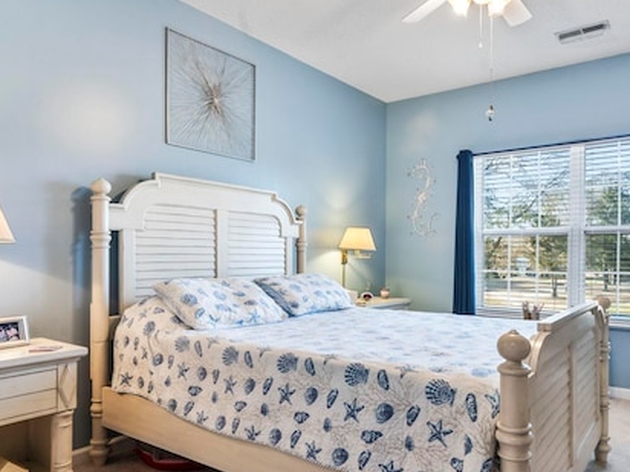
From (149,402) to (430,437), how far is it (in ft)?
5.01

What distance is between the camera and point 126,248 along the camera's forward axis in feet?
9.14

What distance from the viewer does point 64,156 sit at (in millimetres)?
2675

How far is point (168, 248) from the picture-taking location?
9.83 feet

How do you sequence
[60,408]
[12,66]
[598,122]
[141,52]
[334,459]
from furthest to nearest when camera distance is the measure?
1. [598,122]
2. [141,52]
3. [12,66]
4. [60,408]
5. [334,459]

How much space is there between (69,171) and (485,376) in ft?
7.74

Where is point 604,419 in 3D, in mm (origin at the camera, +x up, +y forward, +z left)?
(-1001, 2356, -1582)

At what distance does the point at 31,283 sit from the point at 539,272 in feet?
12.3

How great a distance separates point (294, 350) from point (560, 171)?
3194 mm

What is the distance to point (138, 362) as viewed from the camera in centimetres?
245

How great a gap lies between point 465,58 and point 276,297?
8.19 feet

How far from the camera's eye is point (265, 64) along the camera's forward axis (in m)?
3.75

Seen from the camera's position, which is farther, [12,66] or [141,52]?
[141,52]

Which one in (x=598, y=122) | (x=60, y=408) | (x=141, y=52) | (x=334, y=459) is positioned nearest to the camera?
(x=334, y=459)

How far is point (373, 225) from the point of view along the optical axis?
4829 millimetres

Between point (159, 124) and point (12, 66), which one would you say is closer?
point (12, 66)

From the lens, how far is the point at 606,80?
3661 millimetres

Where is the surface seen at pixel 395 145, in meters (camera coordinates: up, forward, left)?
(0.94, 4.95, -0.87)

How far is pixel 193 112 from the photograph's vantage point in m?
3.26

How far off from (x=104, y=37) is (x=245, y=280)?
1.59m

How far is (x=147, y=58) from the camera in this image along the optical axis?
3.04 meters

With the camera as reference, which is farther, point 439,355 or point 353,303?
point 353,303

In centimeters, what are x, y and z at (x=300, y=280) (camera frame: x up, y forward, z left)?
(-31, 329, 9)
